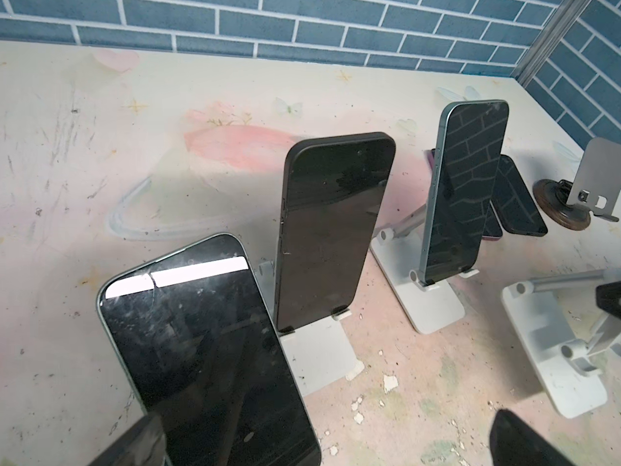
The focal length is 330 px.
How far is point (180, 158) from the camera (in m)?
0.376
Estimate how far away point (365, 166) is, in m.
0.197
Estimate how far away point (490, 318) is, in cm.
36.7
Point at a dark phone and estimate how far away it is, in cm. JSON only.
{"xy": [473, 123], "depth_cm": 25.5}
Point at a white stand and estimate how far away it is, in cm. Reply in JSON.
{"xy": [319, 351], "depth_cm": 28.7}
